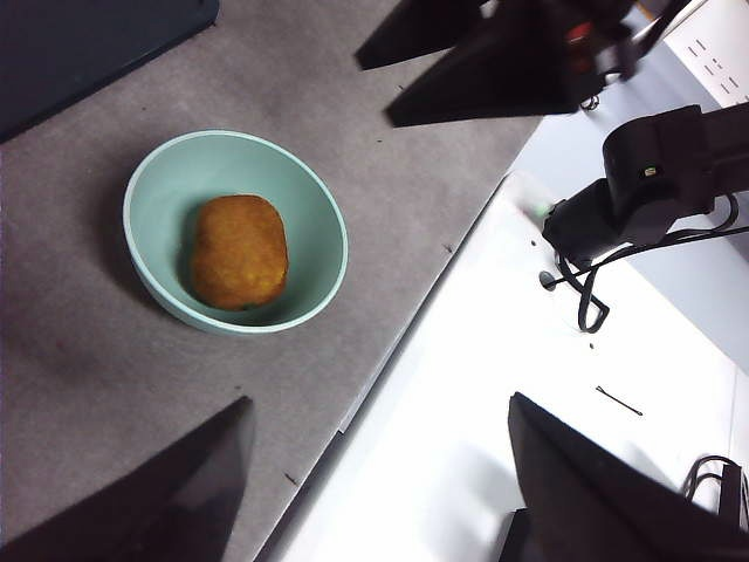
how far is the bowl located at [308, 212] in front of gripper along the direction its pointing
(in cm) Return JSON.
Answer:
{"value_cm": 21.8}
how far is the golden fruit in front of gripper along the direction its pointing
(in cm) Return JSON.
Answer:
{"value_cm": 17.3}
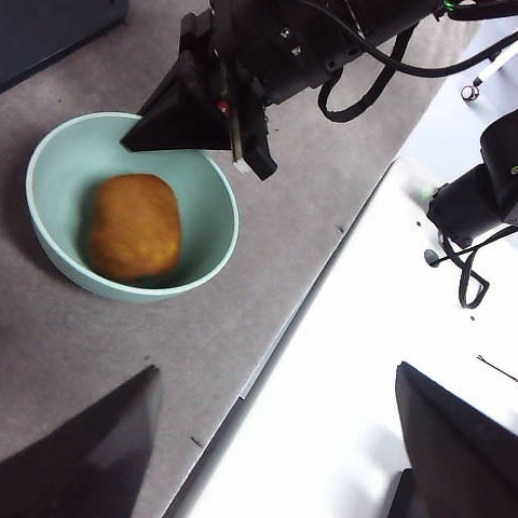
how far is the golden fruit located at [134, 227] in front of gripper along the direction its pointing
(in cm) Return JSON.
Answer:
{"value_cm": 16.9}
